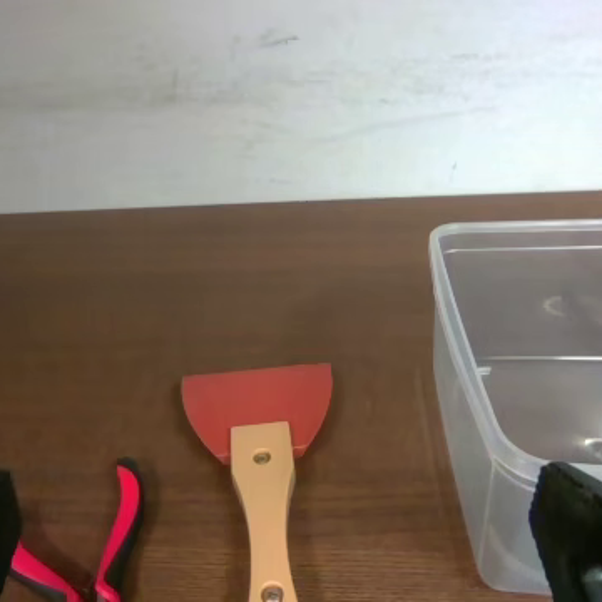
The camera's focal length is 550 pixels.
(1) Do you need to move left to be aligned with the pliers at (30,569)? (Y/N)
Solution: Y.
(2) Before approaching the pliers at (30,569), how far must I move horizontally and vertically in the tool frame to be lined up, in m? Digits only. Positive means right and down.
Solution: -0.116, 0.152
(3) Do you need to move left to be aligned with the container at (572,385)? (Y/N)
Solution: N.
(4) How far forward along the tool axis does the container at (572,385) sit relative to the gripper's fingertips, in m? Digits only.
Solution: 0.216
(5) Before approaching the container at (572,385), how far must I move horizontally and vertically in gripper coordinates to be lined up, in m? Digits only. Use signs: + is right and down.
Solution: 0.188, 0.127
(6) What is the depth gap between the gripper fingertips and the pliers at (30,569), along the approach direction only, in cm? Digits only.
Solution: 10.1
